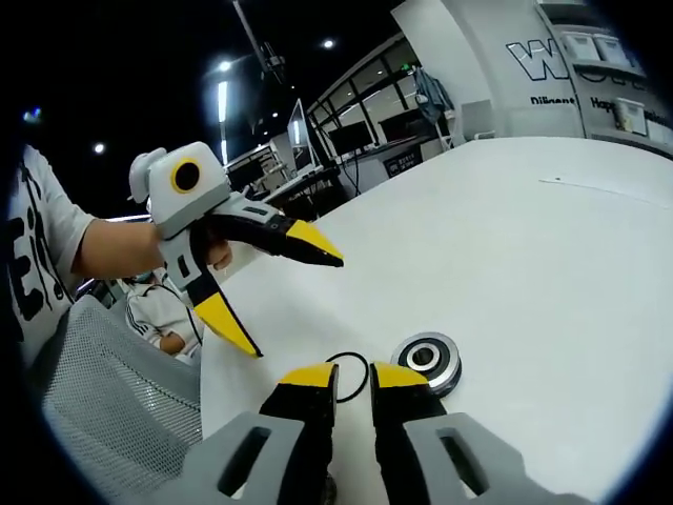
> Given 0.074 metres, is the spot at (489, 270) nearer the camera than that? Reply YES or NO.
NO
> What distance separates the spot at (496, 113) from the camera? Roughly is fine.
1.3 metres
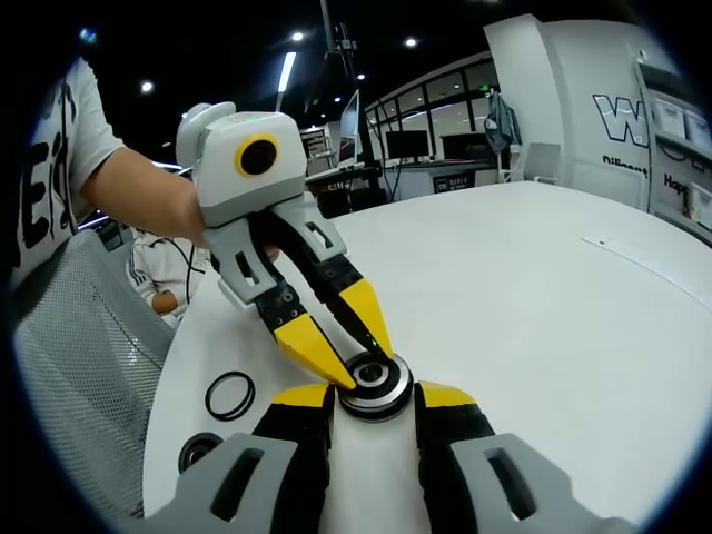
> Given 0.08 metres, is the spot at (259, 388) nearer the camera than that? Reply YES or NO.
NO
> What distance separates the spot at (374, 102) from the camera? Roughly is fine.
3.8 metres
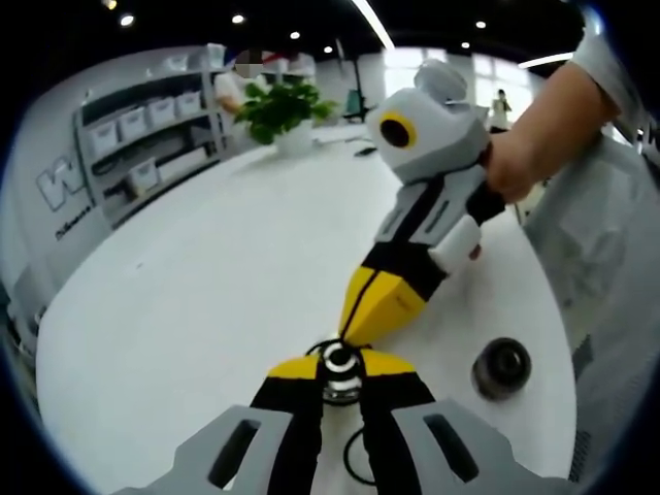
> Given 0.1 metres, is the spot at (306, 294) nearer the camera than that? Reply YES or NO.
NO
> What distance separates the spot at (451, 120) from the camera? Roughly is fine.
0.1 metres
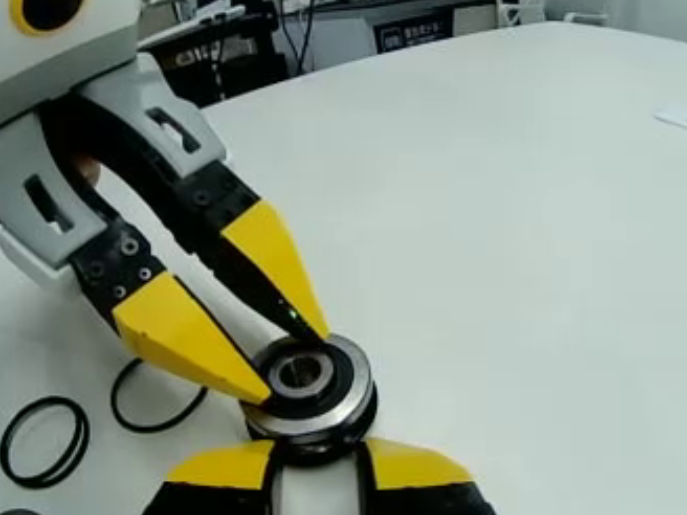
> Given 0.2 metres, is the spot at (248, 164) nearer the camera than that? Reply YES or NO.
NO
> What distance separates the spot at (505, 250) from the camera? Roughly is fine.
0.2 metres
